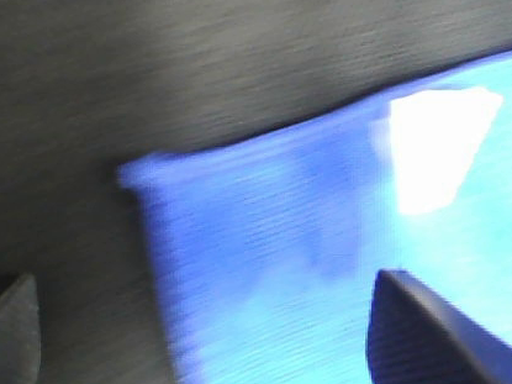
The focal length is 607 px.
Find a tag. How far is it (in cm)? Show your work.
Position in the image: (439, 146)
Endpoints: (443, 89), (450, 202)
Apparent size = sqrt((450 - 443)**2 + (202 - 89)**2) = 113 px
True size ~ 2.8 cm
Distance from the camera = focal length * true size / apparent size = 607 * 2.8 / 113 = 15.0 cm
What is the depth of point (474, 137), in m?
0.151
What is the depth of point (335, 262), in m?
0.143
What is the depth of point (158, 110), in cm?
12.4
